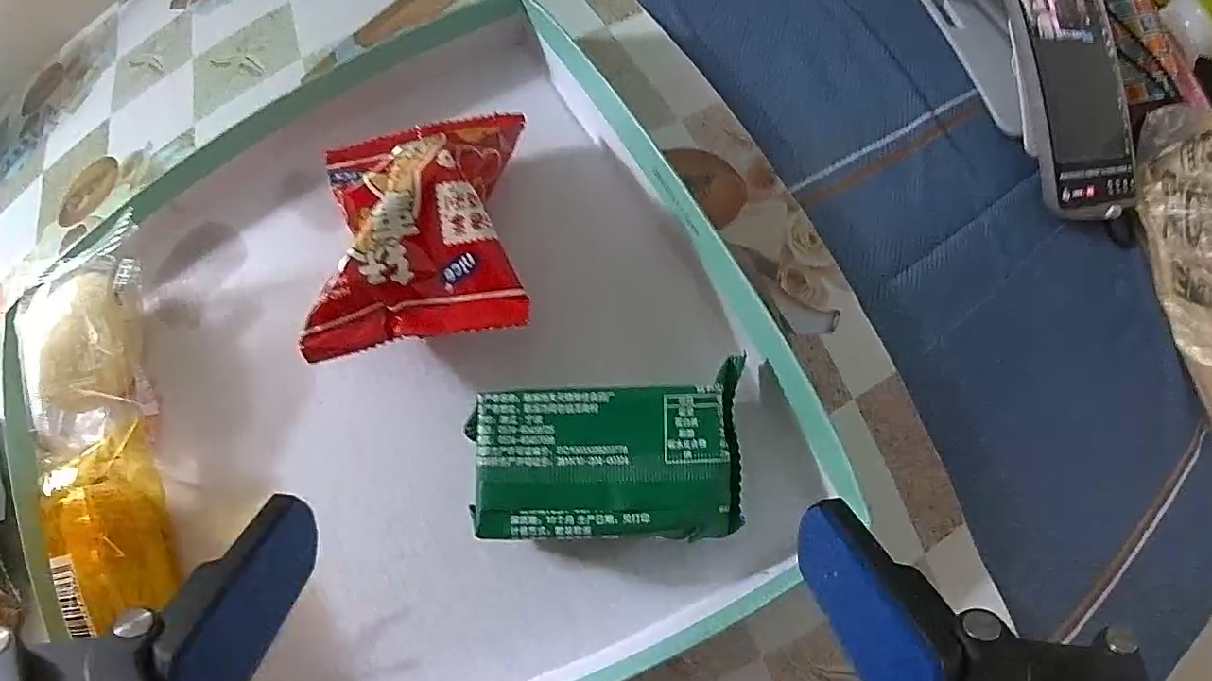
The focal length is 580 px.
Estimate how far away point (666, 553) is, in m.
0.166
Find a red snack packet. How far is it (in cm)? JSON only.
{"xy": [424, 266], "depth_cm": 16.4}
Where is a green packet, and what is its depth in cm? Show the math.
Position in the image: (570, 463)
Endpoints: (477, 464), (736, 445)
Size in the image = sqrt((736 - 477)^2 + (464 - 445)^2) = 260 px
Physical size: about 7.0 cm
Distance from the camera = focal length * physical size / size in the image = 580 * 7.0 / 260 = 15.6 cm
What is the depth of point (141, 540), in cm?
15.7
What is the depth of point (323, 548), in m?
0.176
